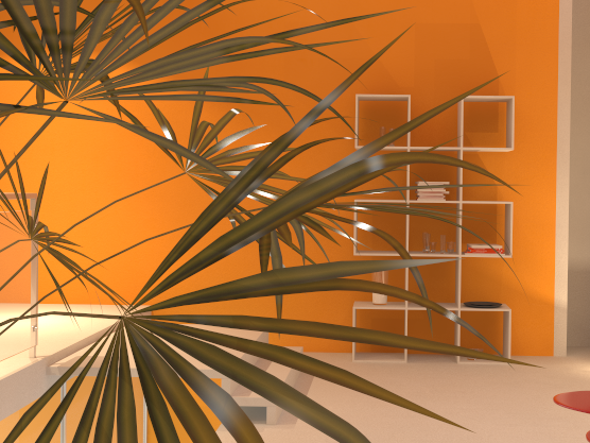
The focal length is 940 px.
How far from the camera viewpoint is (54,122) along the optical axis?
25.0 feet

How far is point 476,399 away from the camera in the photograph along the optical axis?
5.78m

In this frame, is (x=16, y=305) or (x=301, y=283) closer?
(x=301, y=283)

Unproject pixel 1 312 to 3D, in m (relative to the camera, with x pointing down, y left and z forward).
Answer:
(0.45, 1.44, 4.78)

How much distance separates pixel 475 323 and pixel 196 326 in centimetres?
219

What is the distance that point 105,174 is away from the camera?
7.59m

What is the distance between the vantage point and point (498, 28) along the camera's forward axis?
7.25 metres

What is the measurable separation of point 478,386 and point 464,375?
14.0 inches

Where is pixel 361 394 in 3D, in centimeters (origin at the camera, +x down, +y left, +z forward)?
(109, -42, 595)

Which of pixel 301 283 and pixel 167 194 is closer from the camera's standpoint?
pixel 301 283

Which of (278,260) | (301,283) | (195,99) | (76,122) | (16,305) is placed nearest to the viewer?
(301,283)

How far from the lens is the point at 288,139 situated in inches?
55.8

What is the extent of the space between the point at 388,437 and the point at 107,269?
3.42 metres

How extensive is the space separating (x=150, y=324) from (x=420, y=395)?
4.75 metres

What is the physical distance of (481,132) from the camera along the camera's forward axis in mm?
7287

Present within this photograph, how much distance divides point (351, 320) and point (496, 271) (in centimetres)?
120

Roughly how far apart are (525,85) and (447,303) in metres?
1.81

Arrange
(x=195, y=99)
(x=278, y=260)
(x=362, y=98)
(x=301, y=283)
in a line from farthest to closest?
(x=362, y=98), (x=278, y=260), (x=195, y=99), (x=301, y=283)

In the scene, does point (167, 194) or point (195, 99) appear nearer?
point (195, 99)

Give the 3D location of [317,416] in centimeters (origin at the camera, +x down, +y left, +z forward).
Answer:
(23, -3, 112)

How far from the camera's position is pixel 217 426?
7573 mm

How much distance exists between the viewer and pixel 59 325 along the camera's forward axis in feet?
21.3

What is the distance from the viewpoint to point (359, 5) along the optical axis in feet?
24.1
